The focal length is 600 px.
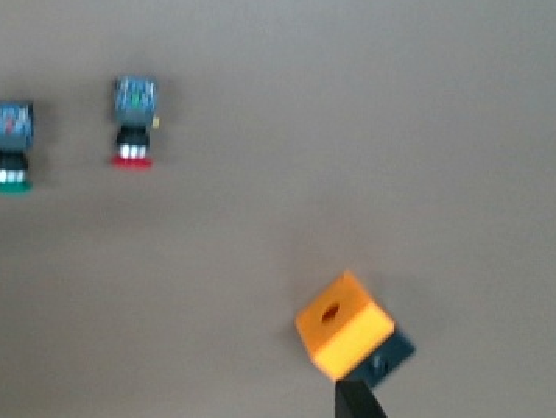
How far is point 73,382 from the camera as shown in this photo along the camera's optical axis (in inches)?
23.10

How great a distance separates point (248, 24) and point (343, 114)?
0.119 meters

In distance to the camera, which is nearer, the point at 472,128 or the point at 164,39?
the point at 164,39

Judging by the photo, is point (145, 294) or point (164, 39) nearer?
point (164, 39)

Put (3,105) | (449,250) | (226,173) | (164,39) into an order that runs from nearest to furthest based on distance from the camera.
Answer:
(3,105) → (164,39) → (226,173) → (449,250)

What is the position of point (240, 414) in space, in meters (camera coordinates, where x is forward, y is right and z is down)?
(0.628, -0.040, 0.209)

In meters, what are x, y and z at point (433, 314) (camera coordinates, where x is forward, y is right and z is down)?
(0.631, 0.152, 0.104)

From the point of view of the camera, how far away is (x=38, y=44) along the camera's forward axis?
1.609 feet

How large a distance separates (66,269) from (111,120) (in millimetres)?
148

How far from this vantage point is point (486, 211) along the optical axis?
1.995 feet

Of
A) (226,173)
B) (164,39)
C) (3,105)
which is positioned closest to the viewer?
(3,105)

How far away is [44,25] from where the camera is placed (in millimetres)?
487

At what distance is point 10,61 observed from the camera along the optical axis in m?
0.490

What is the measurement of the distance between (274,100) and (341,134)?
7.0cm

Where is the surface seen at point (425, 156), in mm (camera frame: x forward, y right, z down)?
(581, 136, -49)

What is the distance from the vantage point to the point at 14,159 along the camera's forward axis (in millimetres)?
495

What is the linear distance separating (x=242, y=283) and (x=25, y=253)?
207mm

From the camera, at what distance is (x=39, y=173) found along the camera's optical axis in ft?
1.714

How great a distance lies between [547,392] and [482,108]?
0.316 m

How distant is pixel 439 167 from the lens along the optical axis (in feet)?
1.926

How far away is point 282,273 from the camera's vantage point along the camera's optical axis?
59.0 cm

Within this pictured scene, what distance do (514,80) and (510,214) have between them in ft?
0.422

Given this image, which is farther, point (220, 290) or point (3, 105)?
point (220, 290)
